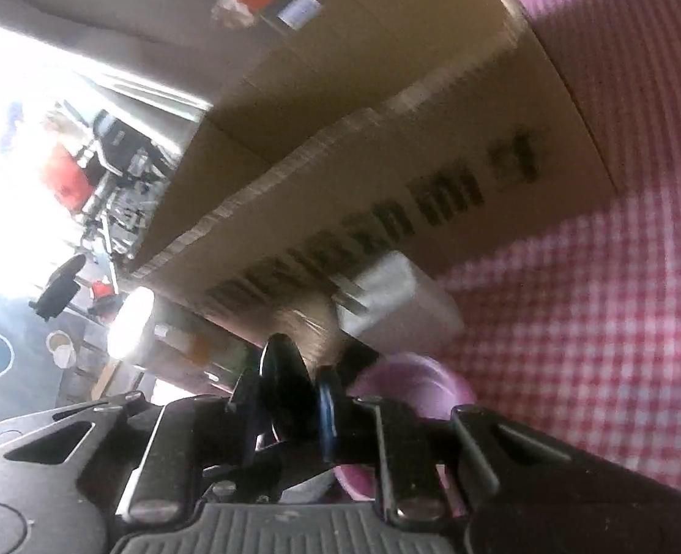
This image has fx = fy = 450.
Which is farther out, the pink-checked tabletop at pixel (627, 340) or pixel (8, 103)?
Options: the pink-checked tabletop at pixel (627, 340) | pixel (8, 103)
pixel (8, 103)

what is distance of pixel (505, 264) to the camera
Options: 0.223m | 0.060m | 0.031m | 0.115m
0.223m

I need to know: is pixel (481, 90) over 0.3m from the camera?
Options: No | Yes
No

